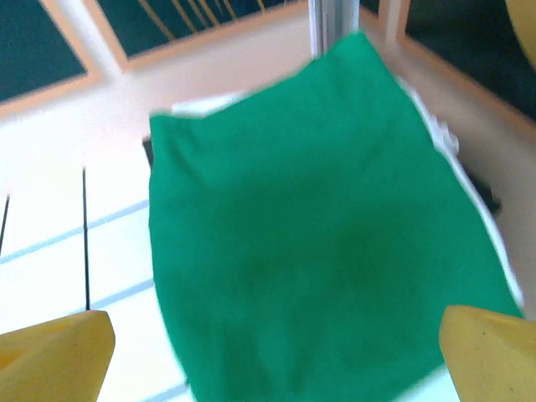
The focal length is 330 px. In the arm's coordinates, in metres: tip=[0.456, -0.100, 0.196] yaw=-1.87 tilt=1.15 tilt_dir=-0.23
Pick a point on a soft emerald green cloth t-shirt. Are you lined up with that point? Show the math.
Soft emerald green cloth t-shirt: pixel (316, 234)
Spot straight below the gripper: (305, 393)
Offset right in the picture ≈ 0.015 m
Offset up in the picture ≈ 0.088 m
Picture right, in the arm's axes = (cos(yaw), sin(yaw)) = (cos(-1.87), sin(-1.87)) = (-0.295, -0.956)
Picture up, in the arm's axes = (-sin(yaw), cos(yaw)) = (0.956, -0.295)
Move = offset right · picture right + offset up · picture up = 0.015 · (-0.295, -0.956) + 0.088 · (0.956, -0.295) = (0.080, -0.040) m
Target = tip + move = (0.456, -0.100) + (0.080, -0.040) = (0.536, -0.140) m
Length of the move = √(0.080² + (-0.040)²) = 0.089 m
Lined up (within 0.02 m)? 0.089 ≥ 0.02, so no
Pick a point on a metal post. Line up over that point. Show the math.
Metal post: pixel (333, 18)
Spot straight below the gripper: (305, 393)
Offset right in the picture ≈ 0.061 m
Offset up in the picture ≈ 0.351 m
Picture right, in the arm's axes = (cos(yaw), sin(yaw)) = (cos(-1.87), sin(-1.87)) = (-0.295, -0.956)
Picture up, in the arm's axes = (-sin(yaw), cos(yaw)) = (0.956, -0.295)
Move = offset right · picture right + offset up · picture up = 0.061 · (-0.295, -0.956) + 0.351 · (0.956, -0.295) = (0.318, -0.162) m
Target = tip + move = (0.456, -0.100) + (0.318, -0.162) = (0.774, -0.262) m
Length of the move = √(0.318² + (-0.162)²) = 0.357 m
Lined up to begin with (within 0.02 m)? 0.357 ≥ 0.02, so no
